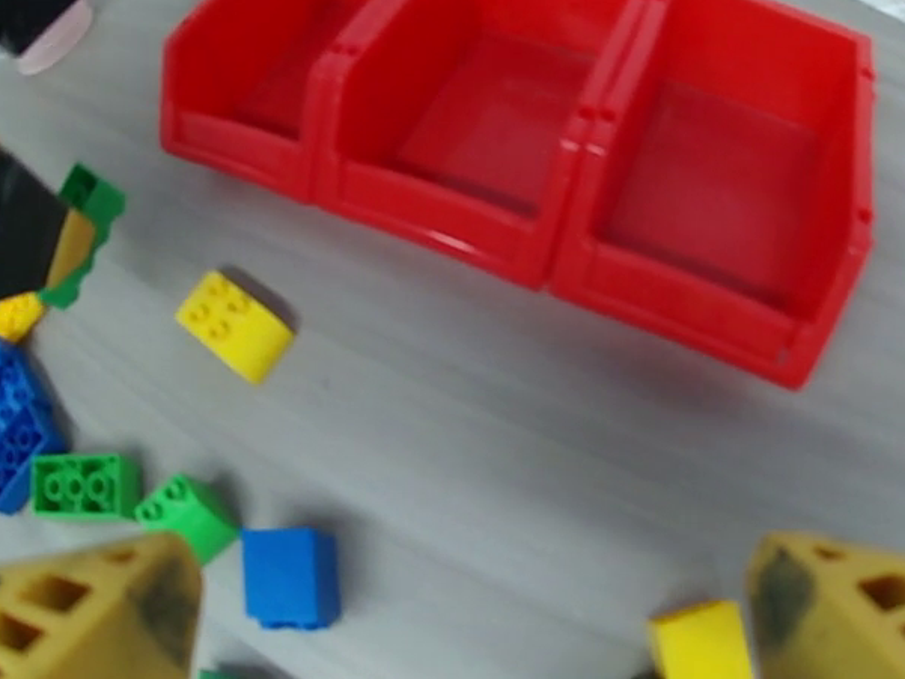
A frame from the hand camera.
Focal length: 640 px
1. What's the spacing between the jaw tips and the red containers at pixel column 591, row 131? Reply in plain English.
Distance from the fingertips to the red containers at pixel column 591, row 131: 18.7 cm.
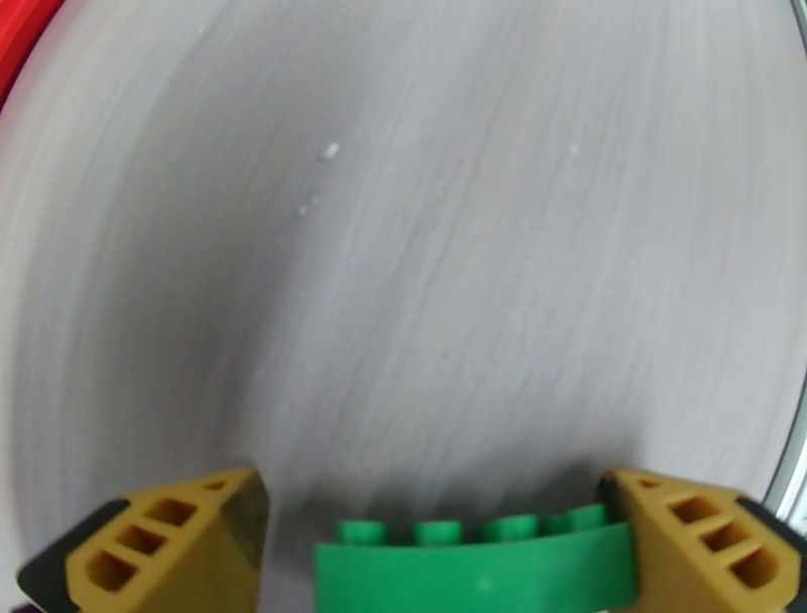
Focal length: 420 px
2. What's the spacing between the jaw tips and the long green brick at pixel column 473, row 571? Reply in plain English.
Distance from the fingertips to the long green brick at pixel column 473, row 571: 2.9 cm.
